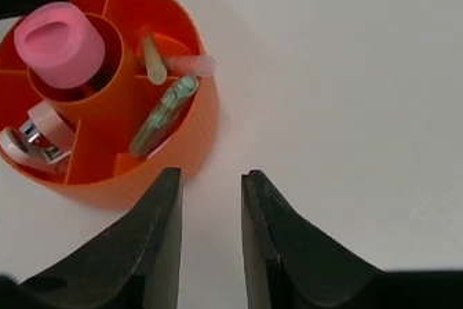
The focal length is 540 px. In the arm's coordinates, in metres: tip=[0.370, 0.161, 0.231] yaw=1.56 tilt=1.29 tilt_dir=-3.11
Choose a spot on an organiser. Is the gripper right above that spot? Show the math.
Organiser: at (90, 174)
Going straight down, the gripper lands at: (274, 284)
Error right in the picture ≈ -0.108 m
Error up in the picture ≈ 0.062 m
Picture right, in the arm's axes = (cos(yaw), sin(yaw)) = (cos(1.56), sin(1.56)) = (0.011, 1.000)
Picture up, in the arm's axes = (-sin(yaw), cos(yaw)) = (-1.000, 0.011)
Move = error right · picture right + error up · picture up = -0.108 · (0.011, 1.000) + 0.062 · (-1.000, 0.011) = (-0.063, -0.107) m
New position = tip + move = (0.370, 0.161) + (-0.063, -0.107) = (0.307, 0.054) m
Distance to move = √((-0.063)² + (-0.107)²) = 0.124 m
Lined up (within 0.02 m)? 0.124 ≥ 0.02, so no
